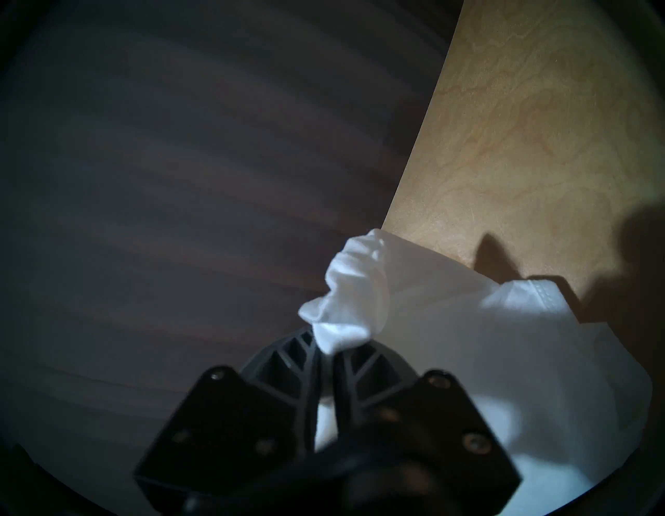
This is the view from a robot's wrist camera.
**The surface at (x=152, y=382) to the surface at (x=405, y=55), how far in cm?**
134cm

**Figure out whether the surface at (x=524, y=273) or the surface at (x=220, y=203) is nearer the camera.**
the surface at (x=524, y=273)

**Note to self: check how much farther the surface at (x=334, y=51) is from the camera than the surface at (x=463, y=278). Report lengths in cm.**
48cm

**i need the depth for the surface at (x=405, y=55)
Report lengths in cm.**
71cm

**Tell me how far into the scene the surface at (x=152, y=382) sits, measured from the camera. Report lengths in cm.**
75cm

**Depth reading at the surface at (x=416, y=70) in cm?**
75cm

**Say how far the surface at (x=524, y=273) is from the surface at (x=463, y=278). Report lengths in cm.**
4cm

